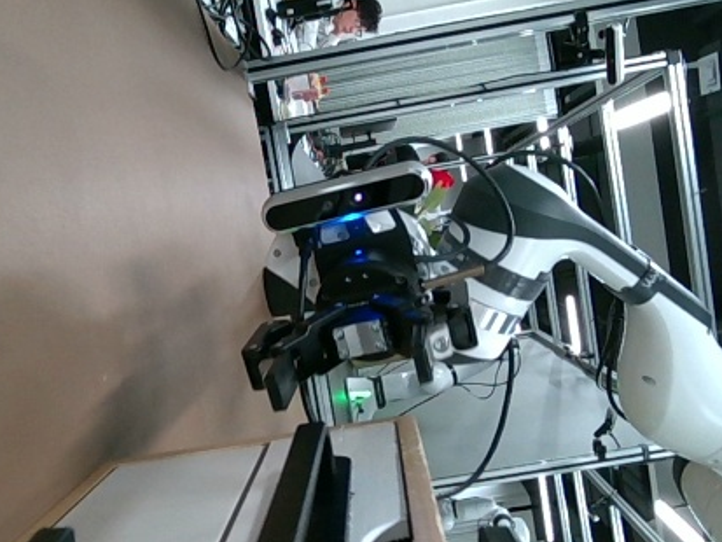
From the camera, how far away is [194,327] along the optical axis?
28.02 inches

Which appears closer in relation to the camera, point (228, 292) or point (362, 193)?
point (362, 193)

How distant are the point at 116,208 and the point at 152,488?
252 millimetres

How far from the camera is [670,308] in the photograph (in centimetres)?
67.2

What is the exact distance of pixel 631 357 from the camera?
69.6 centimetres

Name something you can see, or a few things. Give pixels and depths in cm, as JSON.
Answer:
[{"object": "handle", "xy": [291, 539], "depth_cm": 19.7}]

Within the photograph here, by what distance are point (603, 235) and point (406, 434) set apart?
1.220 feet

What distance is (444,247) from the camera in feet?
2.23

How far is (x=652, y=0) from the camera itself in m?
1.39

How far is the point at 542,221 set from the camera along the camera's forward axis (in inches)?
25.59

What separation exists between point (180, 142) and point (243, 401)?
34.1 centimetres

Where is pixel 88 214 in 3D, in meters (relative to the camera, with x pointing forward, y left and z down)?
(0.482, 0.199, -0.041)

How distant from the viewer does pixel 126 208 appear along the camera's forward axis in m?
0.56

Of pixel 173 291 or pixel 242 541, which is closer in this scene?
pixel 242 541

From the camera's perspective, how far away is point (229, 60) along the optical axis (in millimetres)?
1233

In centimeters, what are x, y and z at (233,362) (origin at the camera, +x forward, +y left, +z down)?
(86.2, 16.5, 11.8)

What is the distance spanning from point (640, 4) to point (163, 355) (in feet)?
4.07

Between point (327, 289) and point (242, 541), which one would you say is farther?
point (327, 289)
